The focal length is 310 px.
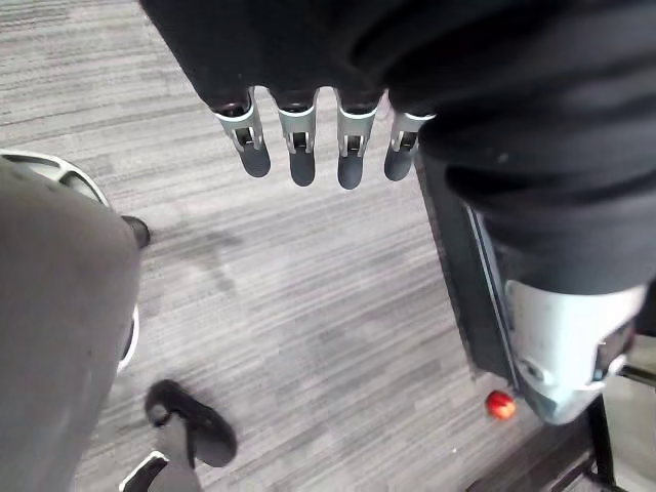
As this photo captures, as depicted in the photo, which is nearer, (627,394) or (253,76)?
(253,76)

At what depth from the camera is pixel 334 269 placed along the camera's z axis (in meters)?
0.626

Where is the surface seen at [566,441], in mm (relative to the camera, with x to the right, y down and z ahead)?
(639, 522, 876)

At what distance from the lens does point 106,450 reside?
494 millimetres

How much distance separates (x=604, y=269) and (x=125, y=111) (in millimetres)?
607

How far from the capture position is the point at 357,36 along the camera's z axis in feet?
0.202

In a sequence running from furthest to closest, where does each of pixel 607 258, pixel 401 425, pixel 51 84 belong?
1. pixel 401 425
2. pixel 51 84
3. pixel 607 258

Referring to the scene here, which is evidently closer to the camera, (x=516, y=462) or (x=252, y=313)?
(x=252, y=313)

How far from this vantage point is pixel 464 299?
72.0 cm

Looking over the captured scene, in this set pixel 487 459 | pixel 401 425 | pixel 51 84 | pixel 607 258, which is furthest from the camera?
pixel 487 459

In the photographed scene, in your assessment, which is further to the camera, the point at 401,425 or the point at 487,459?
the point at 487,459

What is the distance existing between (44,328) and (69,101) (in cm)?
49.4

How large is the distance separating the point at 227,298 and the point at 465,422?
64.7cm

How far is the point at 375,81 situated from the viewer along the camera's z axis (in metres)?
0.071

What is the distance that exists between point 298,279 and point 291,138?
0.468m

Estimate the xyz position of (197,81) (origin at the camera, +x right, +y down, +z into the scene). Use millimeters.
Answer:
(-39, -48, 86)

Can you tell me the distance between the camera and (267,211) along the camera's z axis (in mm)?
567

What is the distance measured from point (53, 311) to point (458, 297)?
726 millimetres

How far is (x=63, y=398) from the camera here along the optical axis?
14.2cm

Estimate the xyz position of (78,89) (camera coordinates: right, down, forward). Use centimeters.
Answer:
(-38.5, -24.4, 45.9)

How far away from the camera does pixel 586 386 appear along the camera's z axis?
0.100m

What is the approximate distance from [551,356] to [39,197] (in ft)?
0.721

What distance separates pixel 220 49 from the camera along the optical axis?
0.073m
